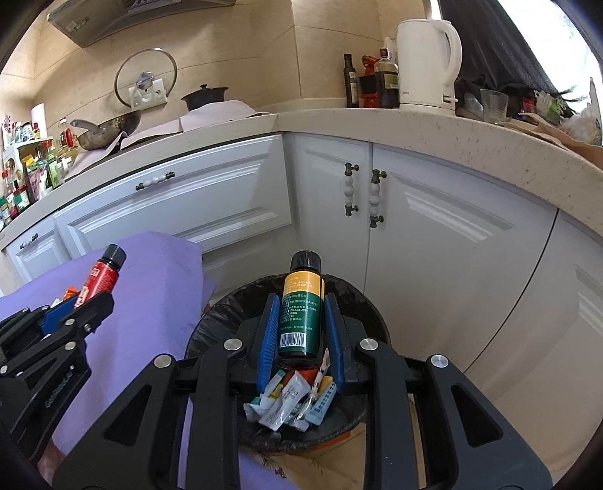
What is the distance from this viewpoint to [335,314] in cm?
9.8

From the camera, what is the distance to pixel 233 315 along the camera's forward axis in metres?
0.352

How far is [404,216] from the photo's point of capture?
1.282 feet

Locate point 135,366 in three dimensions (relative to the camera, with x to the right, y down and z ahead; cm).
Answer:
(-16.3, 12.0, 15.9)

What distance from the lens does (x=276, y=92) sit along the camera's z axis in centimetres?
88.3

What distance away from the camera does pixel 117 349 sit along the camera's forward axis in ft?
0.564

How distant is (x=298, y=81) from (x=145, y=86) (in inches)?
28.41

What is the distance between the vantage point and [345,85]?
761 mm

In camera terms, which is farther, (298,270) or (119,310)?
(119,310)

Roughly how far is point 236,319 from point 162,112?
1.119m

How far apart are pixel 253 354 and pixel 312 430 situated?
0.907 ft

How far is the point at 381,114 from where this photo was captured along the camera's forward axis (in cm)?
31.3

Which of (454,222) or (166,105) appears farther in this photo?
(166,105)

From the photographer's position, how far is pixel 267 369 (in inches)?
2.83

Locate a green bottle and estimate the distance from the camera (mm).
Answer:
(300, 317), 107 mm

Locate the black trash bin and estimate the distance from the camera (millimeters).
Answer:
(354, 302), 326 millimeters

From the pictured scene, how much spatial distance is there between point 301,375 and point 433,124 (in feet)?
1.322

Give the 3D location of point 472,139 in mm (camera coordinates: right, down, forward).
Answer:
(200, -122, 199)

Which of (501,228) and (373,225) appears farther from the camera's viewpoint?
(373,225)
